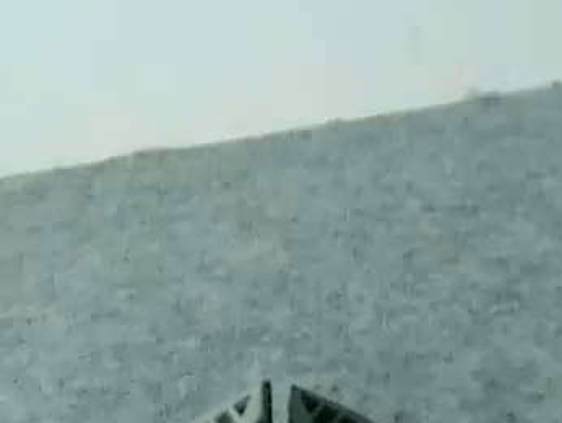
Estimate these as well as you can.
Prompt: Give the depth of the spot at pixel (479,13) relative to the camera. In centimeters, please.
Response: 39.3 centimeters

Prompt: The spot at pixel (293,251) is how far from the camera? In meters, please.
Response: 0.320 meters

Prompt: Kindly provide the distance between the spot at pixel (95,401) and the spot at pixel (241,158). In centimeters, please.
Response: 17.5 centimeters

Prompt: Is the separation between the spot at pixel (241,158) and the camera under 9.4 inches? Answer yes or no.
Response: no

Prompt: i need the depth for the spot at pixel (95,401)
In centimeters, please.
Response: 26.4 centimeters

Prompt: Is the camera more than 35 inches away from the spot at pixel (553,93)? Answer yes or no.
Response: no

